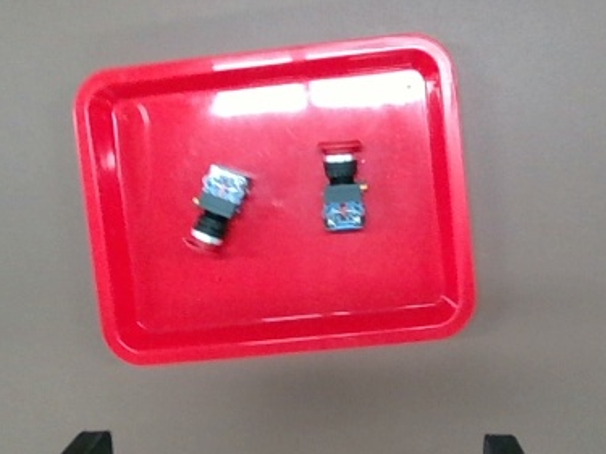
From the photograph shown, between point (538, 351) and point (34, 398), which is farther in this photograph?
point (34, 398)

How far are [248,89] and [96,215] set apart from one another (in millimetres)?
174

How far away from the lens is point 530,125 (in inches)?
21.39

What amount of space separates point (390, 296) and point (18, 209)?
0.355 metres

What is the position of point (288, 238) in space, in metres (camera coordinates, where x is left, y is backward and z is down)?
(0.013, -0.574, 0.010)

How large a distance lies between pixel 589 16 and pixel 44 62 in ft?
1.613

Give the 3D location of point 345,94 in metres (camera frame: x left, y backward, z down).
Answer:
(-0.038, -0.556, -0.118)

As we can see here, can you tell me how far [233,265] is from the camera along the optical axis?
1.910 ft

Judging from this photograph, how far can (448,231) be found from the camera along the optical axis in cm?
54.4

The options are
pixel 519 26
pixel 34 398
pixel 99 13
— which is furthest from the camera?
pixel 34 398

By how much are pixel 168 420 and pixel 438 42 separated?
16.87 inches

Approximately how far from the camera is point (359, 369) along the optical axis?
580 millimetres

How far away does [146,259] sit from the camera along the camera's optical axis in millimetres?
589

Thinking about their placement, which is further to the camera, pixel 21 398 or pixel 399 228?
pixel 21 398

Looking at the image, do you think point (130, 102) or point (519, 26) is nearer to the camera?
point (519, 26)

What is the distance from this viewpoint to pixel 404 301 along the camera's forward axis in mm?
568

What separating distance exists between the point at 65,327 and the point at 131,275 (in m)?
0.083

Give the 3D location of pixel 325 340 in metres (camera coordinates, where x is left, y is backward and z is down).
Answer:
(-0.021, -0.555, 0.099)

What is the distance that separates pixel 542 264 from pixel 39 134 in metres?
0.475

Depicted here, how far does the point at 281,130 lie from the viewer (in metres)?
0.565

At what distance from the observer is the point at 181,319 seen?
1.942 ft

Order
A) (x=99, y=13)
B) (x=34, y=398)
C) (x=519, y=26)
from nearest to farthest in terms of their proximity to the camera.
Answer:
(x=519, y=26)
(x=99, y=13)
(x=34, y=398)

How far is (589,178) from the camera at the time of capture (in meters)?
0.542
